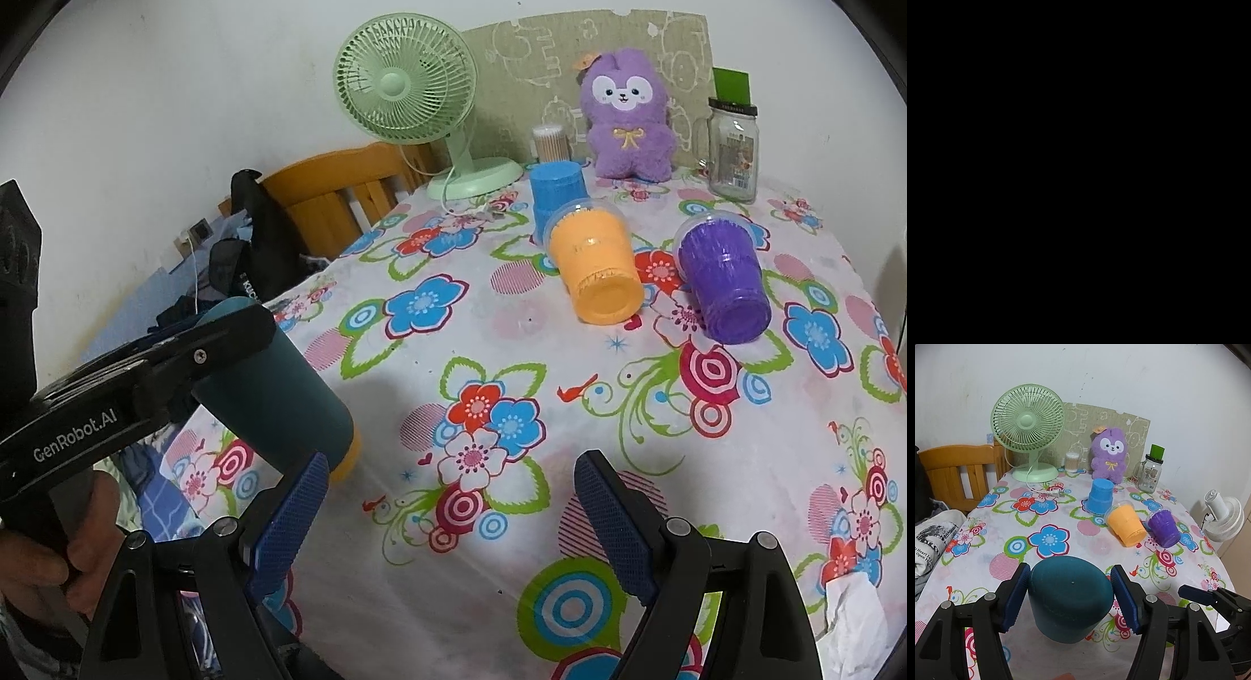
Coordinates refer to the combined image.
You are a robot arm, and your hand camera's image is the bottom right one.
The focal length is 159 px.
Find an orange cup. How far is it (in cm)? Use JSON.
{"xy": [1127, 526], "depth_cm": 30.2}
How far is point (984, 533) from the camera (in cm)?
31.3
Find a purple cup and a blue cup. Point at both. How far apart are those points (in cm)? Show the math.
Purple cup: pixel (1163, 529), depth ≈ 31.3 cm
Blue cup: pixel (1100, 496), depth ≈ 36.8 cm
Gap in the image plane ≈ 15.8 cm
Depth gap = 36.8 − 31.3 = 5.5 cm
Total distance = √(gap in the image plane² + depth gap²) = √(15.8² + 5.5²) = 16.7 cm
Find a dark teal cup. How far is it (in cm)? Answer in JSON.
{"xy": [1069, 598], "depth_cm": 9.2}
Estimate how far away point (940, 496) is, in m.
0.693
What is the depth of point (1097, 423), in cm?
53.3
